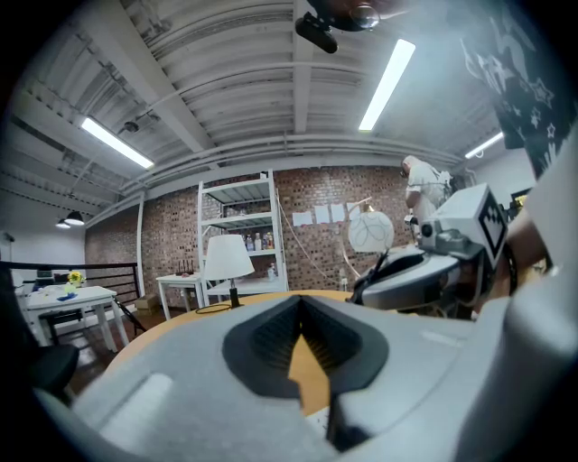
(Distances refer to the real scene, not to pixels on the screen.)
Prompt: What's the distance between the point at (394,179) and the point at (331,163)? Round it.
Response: roughly 4 feet

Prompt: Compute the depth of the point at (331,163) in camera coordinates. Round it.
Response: roughly 7 feet

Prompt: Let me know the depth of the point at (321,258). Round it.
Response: roughly 6 feet

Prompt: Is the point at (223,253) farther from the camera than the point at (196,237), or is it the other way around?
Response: the point at (196,237)

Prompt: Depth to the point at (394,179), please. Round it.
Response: roughly 7 feet

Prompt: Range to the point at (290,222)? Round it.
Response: roughly 7 feet

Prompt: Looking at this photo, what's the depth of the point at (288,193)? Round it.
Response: roughly 7 feet

